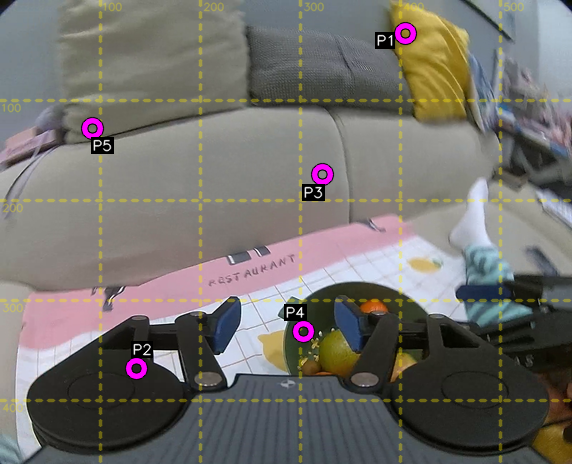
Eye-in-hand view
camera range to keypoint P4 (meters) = 0.32
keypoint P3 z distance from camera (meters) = 0.57
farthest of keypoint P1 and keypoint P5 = keypoint P1
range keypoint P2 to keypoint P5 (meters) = 0.54
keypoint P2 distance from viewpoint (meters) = 0.06
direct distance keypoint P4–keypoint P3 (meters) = 0.36
